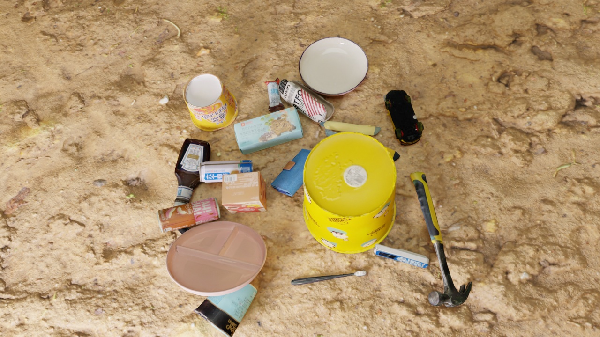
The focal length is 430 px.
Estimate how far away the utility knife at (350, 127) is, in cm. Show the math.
Edges: (320, 124), (379, 131)
True size across the line of sight ≈ 15.8 cm
Apparent size = √((379 − 320)² + (131 − 124)²) = 59 px
Distance from the camera = focal length × true size ÷ apparent size = 430 × 15.8 ÷ 59 = 115.2 cm
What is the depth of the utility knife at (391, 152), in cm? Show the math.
Edges: (324, 130), (399, 157)
True size across the line of sight ≈ 20.8 cm
Apparent size = √((399 − 324)² + (157 − 130)²) = 80 px
Distance from the camera = focal length × true size ÷ apparent size = 430 × 20.8 ÷ 80 = 111.8 cm
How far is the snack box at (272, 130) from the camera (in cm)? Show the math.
Edges: (235, 139), (300, 120)
True size across the line of sight ≈ 17.9 cm
Apparent size = √((300 − 235)² + (139 − 120)²) = 68 px
Distance from the camera = focal length × true size ÷ apparent size = 430 × 17.9 ÷ 68 = 113.2 cm
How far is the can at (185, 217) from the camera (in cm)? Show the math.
Edges: (158, 222), (219, 207)
True size across the line of sight ≈ 15.5 cm
Apparent size = √((219 − 158)² + (222 − 207)²) = 63 px
Distance from the camera = focal length × true size ÷ apparent size = 430 × 15.5 ÷ 63 = 105.8 cm
